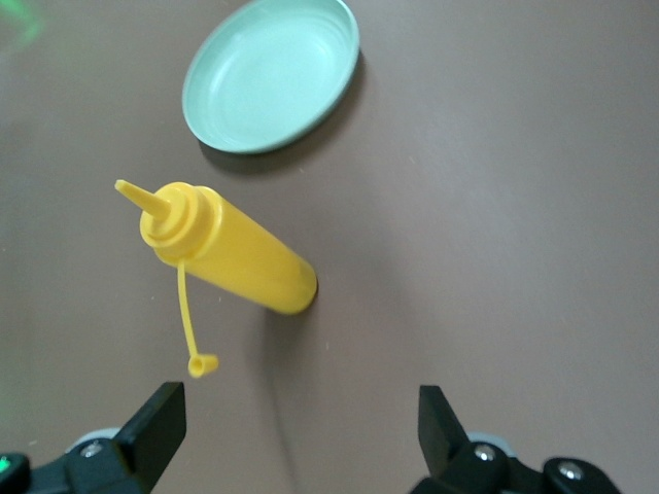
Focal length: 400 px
Query: Estimate the distance that separates pixel (115, 125) and pixel (34, 169). Report lengths in inches. Format: JSON
Result: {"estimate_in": 5.5}
Query: Determine whether pixel (64, 474) is located at a distance greater than 6.8 in from the camera. Format: JSON
Result: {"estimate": false}
Query: Between pixel (64, 474) and pixel (6, 351), what's the distance in inches? Format: JSON
Result: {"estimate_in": 17.8}
Query: What's the depth of pixel (475, 214) in this frame in inches? Format: JSON
Result: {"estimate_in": 11.8}
Query: Depth to pixel (500, 384), please. Report lengths in inches. Format: JSON
Result: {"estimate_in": 10.1}
Query: Which is further off, pixel (34, 169) or pixel (6, 351)? Format: JSON
Result: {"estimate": "pixel (34, 169)"}
Query: I need to know: is pixel (115, 125) nearer the camera than pixel (94, 424) is? Format: JSON
Result: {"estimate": false}
Query: Could you tell me how far apart pixel (500, 384) and pixel (94, 424) really are in inches? Format: JSON
Result: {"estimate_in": 13.9}
